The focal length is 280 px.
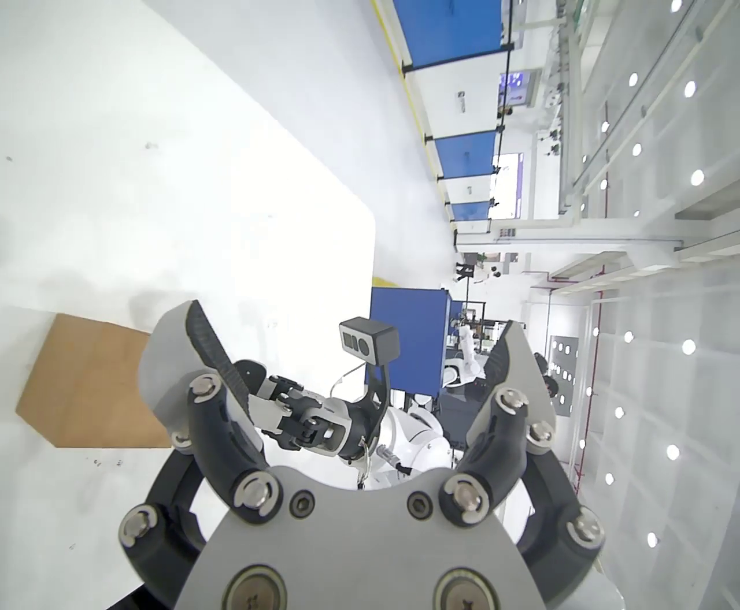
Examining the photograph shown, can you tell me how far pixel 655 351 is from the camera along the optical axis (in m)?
5.39

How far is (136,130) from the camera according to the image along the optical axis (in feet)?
0.81

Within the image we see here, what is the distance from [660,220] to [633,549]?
6746 mm

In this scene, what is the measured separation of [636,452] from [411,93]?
8067 mm

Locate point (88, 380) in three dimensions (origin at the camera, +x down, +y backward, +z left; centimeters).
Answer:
(5.7, -21.8, 22.8)

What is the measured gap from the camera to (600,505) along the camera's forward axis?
237.83 inches

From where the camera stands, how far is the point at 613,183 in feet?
20.58

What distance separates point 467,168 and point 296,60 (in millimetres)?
4152

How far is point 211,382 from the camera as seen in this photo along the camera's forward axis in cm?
7.6

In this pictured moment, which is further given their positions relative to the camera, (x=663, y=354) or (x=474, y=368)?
(x=663, y=354)

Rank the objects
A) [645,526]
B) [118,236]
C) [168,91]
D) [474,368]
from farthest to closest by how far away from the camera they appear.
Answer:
[645,526] > [474,368] > [168,91] > [118,236]

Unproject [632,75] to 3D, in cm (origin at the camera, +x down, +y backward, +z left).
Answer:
(-437.2, -444.7, -501.7)

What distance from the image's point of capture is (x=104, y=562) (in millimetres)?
237

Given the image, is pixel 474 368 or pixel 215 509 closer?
pixel 215 509

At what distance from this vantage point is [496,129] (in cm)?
373.4

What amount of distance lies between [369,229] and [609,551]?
901.1 cm

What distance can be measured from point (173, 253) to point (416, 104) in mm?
4229

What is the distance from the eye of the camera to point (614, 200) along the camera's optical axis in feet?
20.41

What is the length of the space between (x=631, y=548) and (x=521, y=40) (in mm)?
10968

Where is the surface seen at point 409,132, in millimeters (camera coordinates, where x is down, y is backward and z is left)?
(-2245, -3386, -607)

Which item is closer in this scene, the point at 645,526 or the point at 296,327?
the point at 296,327

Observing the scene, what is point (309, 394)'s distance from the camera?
29.5 cm

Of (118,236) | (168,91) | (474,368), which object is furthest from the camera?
(474,368)
